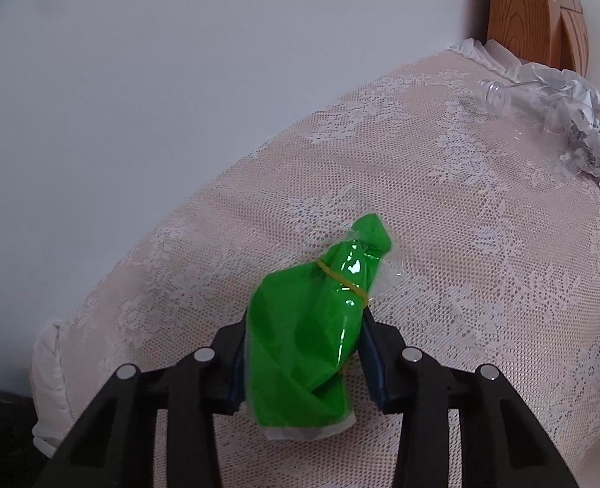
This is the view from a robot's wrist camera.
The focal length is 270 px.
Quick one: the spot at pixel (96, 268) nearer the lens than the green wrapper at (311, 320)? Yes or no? no
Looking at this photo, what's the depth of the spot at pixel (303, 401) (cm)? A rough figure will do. It's 8 cm away.
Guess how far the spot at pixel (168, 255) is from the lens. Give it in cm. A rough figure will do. 17 cm, roughly.
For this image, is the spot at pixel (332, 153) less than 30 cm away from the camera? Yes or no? yes
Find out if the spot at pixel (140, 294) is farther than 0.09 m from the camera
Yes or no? yes
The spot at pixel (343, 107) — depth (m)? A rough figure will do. That's 0.20 m.
